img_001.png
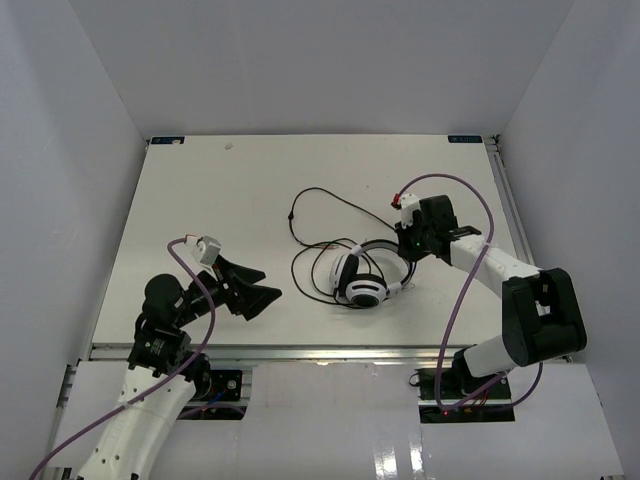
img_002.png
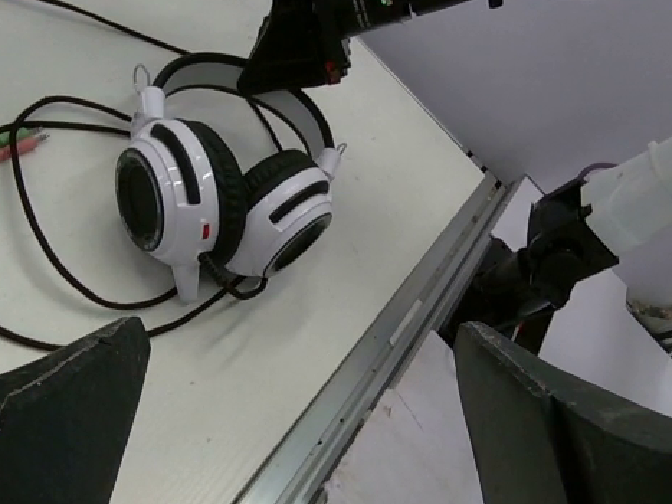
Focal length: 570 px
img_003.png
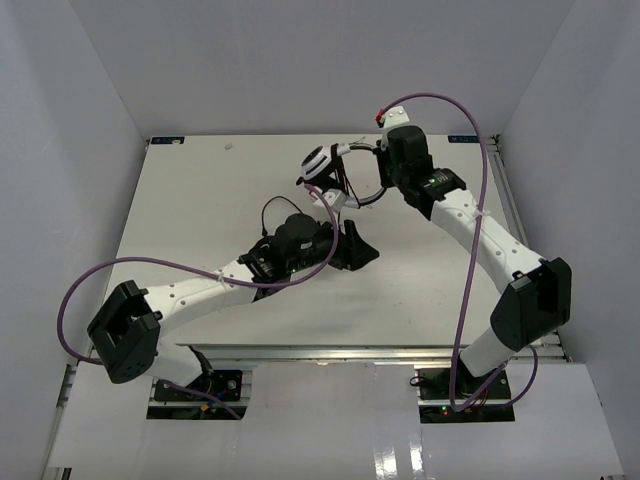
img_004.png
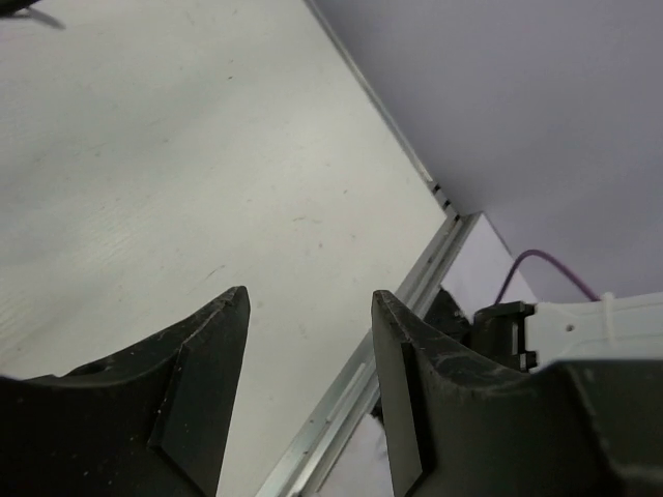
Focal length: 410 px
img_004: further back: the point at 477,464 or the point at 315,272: The point at 315,272.
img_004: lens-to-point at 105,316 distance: 11.3 inches.
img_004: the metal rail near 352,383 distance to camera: 16.2 inches.
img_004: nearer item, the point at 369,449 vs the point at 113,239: The point at 113,239.
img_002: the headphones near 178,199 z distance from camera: 12.8 inches.
